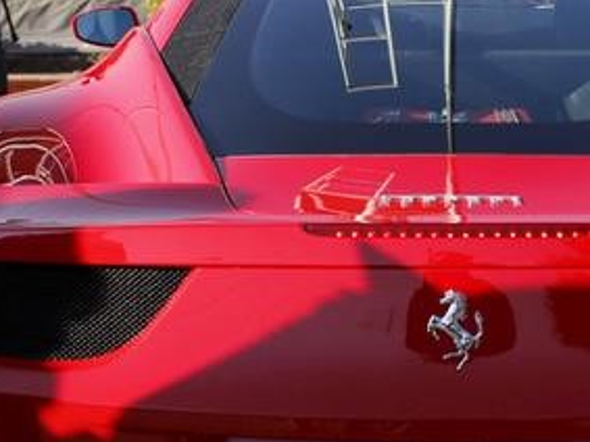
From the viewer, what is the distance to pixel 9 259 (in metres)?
2.44

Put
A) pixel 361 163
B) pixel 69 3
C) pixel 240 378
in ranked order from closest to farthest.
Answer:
pixel 240 378 → pixel 361 163 → pixel 69 3

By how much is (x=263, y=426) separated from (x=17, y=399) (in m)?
0.37

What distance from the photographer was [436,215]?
7.76ft

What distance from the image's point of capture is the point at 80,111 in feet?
10.4

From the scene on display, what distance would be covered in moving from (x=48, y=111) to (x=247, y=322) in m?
1.03

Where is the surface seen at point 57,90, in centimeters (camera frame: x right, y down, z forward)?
(-49, -27, 342)

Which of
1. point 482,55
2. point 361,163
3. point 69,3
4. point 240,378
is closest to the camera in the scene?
point 240,378

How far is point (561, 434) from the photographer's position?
7.30ft

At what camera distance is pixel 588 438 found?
223 centimetres

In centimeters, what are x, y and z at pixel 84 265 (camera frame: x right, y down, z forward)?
(-31, 7, 241)

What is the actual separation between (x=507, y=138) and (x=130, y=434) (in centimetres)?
94

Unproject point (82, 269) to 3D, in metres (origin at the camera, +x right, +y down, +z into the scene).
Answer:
(-0.31, 0.07, 2.43)

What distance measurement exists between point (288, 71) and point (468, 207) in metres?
0.90

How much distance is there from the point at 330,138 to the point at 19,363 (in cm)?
76

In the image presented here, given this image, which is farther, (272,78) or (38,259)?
(272,78)

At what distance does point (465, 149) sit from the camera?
283 centimetres

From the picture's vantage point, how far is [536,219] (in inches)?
91.9

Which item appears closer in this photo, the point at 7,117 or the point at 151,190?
the point at 151,190

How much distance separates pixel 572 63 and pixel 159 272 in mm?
1249

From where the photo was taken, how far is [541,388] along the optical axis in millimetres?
2235

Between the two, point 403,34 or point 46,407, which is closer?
point 46,407

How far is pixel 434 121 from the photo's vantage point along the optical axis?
9.82 feet
